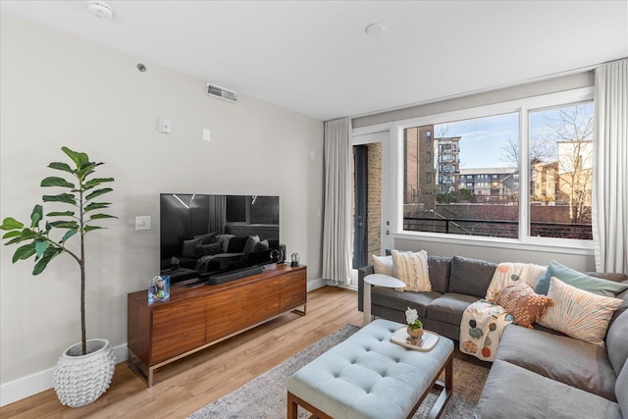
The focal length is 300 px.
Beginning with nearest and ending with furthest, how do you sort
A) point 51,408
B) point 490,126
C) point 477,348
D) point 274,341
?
point 51,408 < point 477,348 < point 274,341 < point 490,126

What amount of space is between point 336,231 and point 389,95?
206 centimetres

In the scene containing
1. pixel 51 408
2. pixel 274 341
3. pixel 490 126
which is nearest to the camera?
pixel 51 408

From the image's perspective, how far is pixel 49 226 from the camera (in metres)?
1.91

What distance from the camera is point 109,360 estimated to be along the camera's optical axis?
2104 millimetres

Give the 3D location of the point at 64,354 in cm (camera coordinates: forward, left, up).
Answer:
(203, 171, -99)

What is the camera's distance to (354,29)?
221 cm

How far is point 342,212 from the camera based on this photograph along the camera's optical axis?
4.54 meters

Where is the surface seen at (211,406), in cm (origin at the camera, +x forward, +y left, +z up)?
(198, 69, -132)

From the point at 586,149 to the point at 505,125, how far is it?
798 millimetres

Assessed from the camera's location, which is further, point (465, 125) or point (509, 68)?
point (465, 125)

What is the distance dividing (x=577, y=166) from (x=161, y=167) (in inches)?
166

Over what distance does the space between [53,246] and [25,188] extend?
0.53 m

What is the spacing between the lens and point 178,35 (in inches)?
90.5

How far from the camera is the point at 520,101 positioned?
325 centimetres

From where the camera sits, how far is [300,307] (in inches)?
145

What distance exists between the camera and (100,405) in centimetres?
201

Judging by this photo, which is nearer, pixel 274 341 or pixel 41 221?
pixel 41 221

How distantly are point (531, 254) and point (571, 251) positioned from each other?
33 cm

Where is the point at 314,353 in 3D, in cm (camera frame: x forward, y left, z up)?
(267, 0, -130)

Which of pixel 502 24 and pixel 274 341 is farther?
pixel 274 341

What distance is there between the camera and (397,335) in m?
2.10

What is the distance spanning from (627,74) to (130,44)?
430 cm
